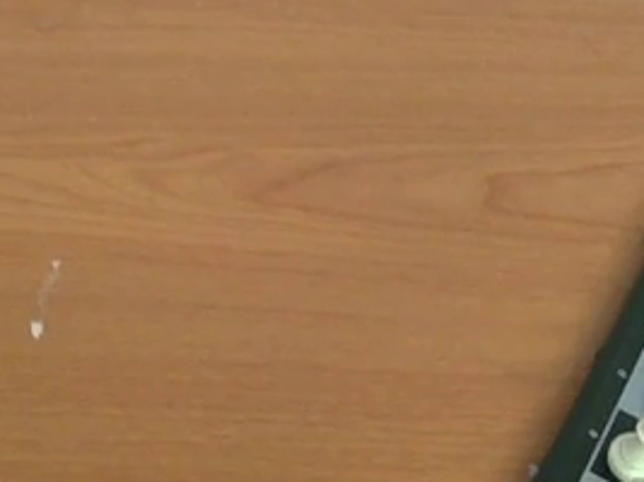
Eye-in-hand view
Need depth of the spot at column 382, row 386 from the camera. about 379 millimeters
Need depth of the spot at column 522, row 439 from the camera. about 370 millimeters
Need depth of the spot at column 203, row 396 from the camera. about 367 millimeters
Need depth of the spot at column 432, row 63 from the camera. about 502 millimeters
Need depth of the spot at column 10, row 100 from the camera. about 457 millimeters
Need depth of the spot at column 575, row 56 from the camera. about 516 millimeters
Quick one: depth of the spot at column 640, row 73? about 513 millimeters
